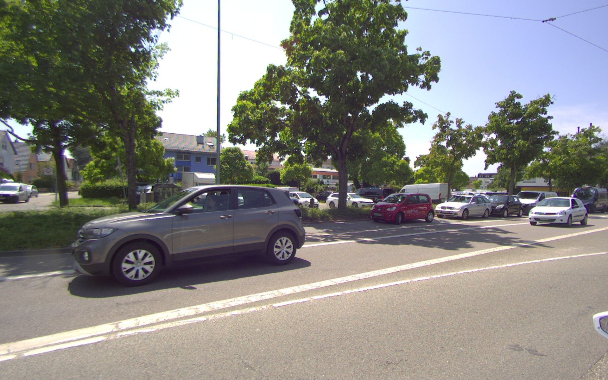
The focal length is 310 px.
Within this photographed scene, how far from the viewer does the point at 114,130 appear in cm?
1039

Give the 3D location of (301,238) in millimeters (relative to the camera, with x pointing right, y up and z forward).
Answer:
(-101, -918, 6425)

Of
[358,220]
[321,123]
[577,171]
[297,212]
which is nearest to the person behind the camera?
[297,212]

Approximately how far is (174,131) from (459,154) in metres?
45.1

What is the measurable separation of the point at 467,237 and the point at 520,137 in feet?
75.0

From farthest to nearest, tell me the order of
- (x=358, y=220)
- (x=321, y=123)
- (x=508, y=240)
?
1. (x=358, y=220)
2. (x=321, y=123)
3. (x=508, y=240)

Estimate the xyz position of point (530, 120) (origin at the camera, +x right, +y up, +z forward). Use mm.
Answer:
(18787, 5794, 26109)

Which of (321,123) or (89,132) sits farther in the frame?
(89,132)

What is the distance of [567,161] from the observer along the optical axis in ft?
105

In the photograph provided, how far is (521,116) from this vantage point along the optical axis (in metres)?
27.5

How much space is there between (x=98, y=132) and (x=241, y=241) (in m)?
17.8

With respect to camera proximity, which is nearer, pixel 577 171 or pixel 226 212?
pixel 226 212

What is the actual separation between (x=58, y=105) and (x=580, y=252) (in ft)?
49.1

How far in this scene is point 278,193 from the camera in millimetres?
7663

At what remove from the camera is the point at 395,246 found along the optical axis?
806 cm

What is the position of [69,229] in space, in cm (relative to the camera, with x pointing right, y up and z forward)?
(-642, -97, 846)

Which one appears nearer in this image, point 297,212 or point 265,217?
point 265,217

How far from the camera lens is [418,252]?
724 cm

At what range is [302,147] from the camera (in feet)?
63.8

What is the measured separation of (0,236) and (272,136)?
1525 cm

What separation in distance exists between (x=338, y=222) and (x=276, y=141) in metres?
6.56

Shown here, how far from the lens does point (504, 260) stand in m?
6.63

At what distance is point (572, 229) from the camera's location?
1251cm
